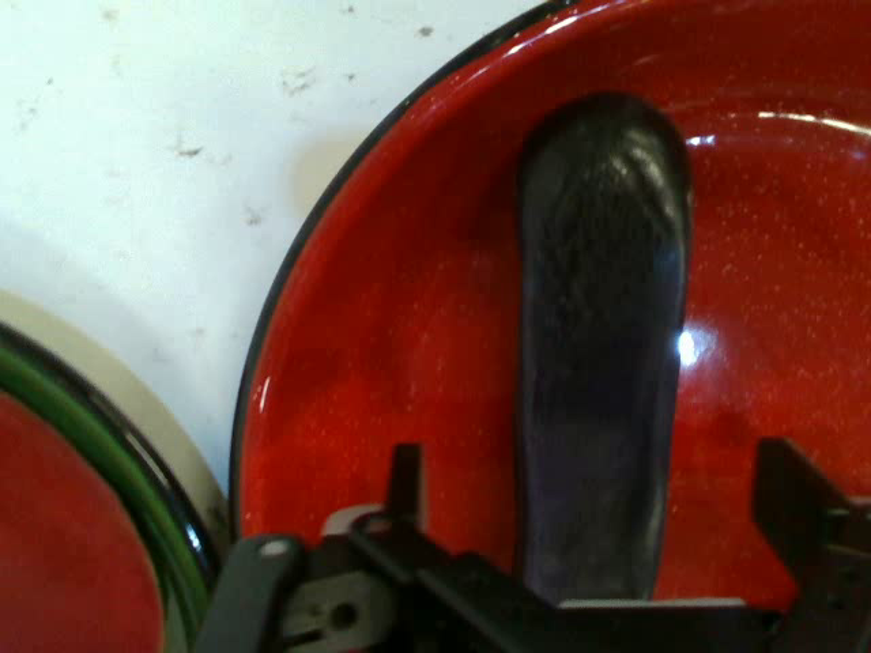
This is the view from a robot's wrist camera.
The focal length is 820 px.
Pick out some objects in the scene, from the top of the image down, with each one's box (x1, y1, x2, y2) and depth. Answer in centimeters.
1. red enamel plate: [231, 0, 871, 605]; 21.6 cm
2. green bowl: [0, 324, 219, 653]; 20.4 cm
3. red enamel plate: [0, 393, 163, 653]; 22.2 cm

